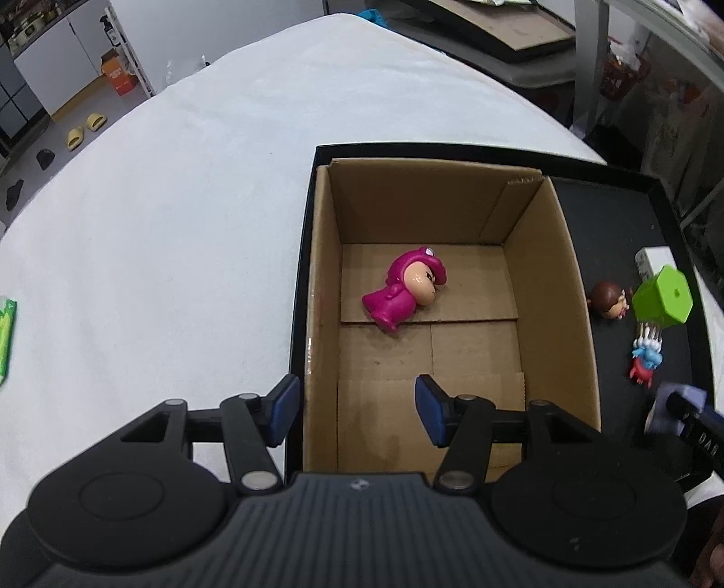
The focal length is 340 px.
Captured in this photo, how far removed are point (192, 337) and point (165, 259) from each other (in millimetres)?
97

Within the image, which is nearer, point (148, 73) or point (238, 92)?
point (238, 92)

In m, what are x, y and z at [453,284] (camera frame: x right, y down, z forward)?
(0.075, -0.014, 0.256)

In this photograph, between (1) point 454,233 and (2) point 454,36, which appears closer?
(1) point 454,233

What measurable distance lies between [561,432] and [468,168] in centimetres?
17.1

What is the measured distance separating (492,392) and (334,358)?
116 millimetres

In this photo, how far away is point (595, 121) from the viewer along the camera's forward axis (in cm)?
51.8

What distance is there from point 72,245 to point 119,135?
8.81 inches

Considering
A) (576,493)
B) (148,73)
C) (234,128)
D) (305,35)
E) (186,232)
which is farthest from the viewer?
(148,73)

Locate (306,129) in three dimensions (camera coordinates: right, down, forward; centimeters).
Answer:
(-6.1, -20.3, 35.7)

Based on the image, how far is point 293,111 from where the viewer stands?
0.375m

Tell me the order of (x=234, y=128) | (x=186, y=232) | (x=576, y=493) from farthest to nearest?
1. (x=234, y=128)
2. (x=186, y=232)
3. (x=576, y=493)

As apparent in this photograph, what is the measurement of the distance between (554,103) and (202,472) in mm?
887

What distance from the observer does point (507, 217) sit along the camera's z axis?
23.5cm

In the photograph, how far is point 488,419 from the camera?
0.281 ft

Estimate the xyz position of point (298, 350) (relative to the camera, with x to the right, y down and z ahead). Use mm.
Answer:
(-42, 35, 237)

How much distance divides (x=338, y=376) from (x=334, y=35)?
563 millimetres

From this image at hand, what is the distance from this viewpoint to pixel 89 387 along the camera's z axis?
25.2 cm

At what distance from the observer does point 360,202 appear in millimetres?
231

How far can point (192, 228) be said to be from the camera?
1.025 feet

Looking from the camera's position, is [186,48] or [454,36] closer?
[454,36]

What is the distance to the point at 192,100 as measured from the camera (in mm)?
418

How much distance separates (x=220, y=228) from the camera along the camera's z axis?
30.9cm
